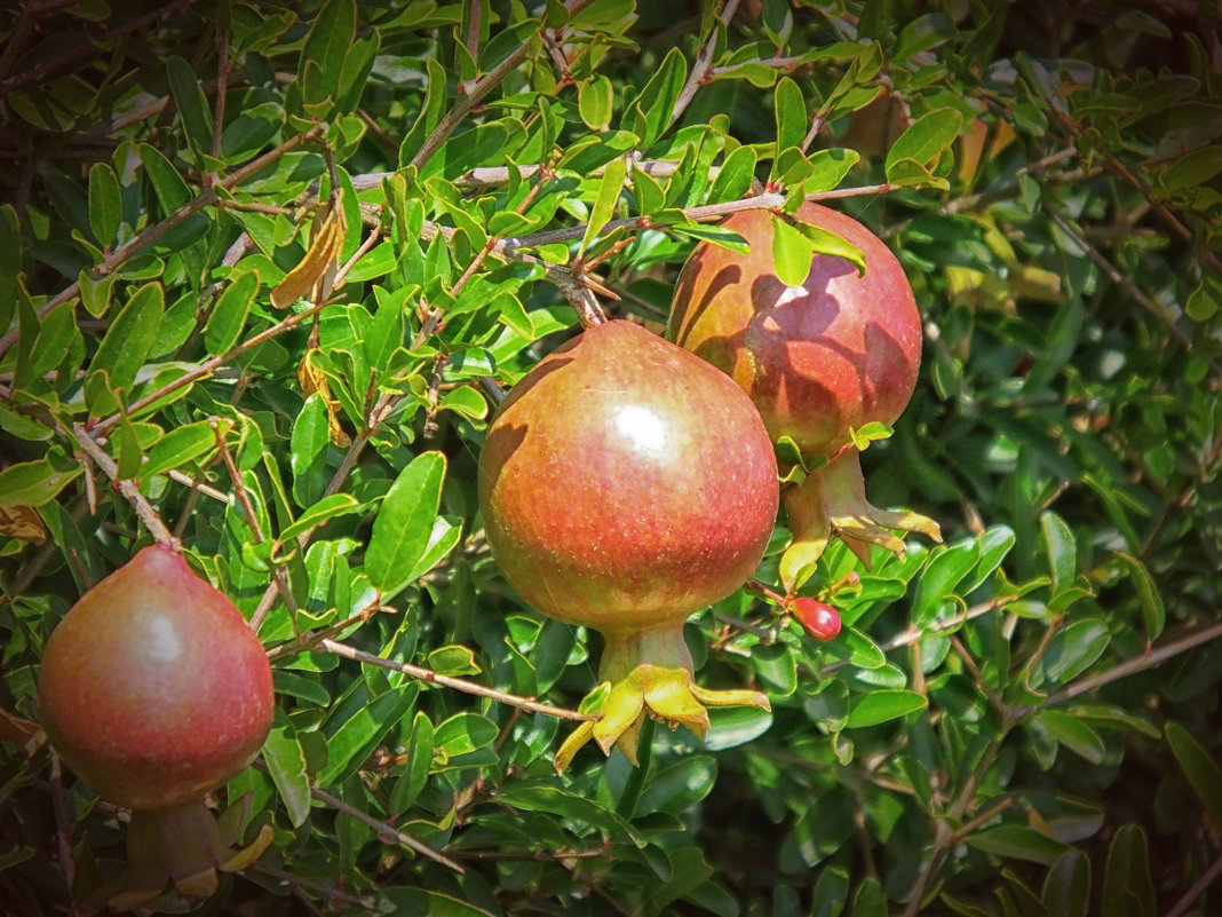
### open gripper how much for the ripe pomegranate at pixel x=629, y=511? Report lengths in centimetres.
My estimate is 6.6 cm.

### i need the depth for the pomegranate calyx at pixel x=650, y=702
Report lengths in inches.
16.8 in.

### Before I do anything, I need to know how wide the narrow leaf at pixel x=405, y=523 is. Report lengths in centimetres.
Close to 1.4 cm.

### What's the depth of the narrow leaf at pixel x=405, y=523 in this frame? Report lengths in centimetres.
43.3 cm.

